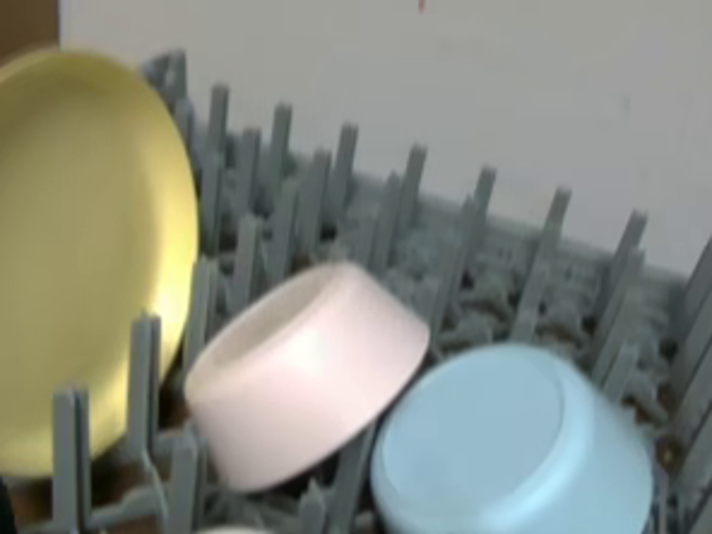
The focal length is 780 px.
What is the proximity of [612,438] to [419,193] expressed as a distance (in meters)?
0.344

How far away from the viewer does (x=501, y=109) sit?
632 mm

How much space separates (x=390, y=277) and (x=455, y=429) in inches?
9.05

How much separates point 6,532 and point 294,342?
8.72 inches

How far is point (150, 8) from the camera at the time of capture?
70.1cm

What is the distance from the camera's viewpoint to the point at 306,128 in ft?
2.303

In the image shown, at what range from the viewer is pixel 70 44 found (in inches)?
29.52

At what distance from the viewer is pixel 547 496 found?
0.947 feet

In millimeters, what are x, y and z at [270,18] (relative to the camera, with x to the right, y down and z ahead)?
(-74, -216, 665)

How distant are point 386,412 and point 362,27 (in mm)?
399

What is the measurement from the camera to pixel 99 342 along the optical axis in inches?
15.30

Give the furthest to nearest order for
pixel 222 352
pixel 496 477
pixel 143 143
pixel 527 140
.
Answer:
pixel 527 140 > pixel 143 143 > pixel 222 352 > pixel 496 477

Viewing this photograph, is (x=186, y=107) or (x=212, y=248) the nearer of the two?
(x=212, y=248)

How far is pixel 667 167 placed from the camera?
607mm

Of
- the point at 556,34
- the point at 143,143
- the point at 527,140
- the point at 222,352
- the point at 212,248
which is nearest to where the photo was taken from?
the point at 222,352

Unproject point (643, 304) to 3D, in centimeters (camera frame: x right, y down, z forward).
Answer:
(21.1, 2.7, 57.2)

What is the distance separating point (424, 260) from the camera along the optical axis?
56.8 cm

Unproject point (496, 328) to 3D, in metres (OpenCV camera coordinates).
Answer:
(0.093, 0.040, 0.519)

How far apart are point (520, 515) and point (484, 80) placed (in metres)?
0.417

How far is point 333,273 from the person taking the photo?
1.177 feet

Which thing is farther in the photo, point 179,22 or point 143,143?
point 179,22

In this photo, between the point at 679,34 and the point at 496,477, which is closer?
the point at 496,477

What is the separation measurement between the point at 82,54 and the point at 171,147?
8.2cm
